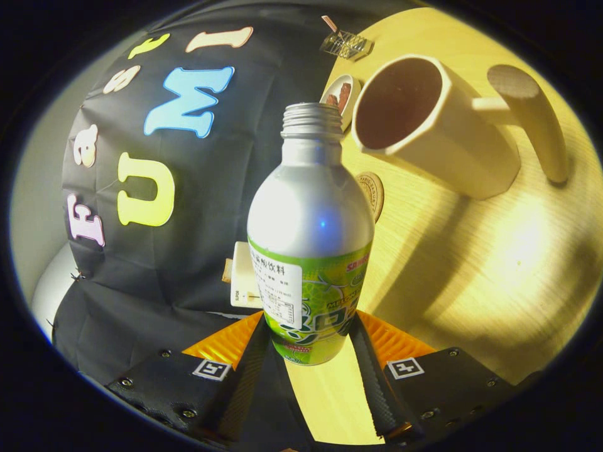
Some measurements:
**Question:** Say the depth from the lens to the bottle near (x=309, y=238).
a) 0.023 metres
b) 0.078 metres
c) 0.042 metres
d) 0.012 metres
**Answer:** b

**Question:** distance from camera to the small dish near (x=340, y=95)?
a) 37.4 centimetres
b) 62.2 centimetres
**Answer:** a

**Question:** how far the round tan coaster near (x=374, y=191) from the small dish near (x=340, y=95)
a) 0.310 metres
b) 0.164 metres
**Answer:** a

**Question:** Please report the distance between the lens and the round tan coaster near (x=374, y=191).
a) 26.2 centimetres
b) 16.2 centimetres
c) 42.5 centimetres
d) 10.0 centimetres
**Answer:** a

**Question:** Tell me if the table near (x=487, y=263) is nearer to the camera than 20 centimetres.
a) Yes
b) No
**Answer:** a

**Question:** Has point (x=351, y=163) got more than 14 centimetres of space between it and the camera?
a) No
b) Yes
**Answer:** b

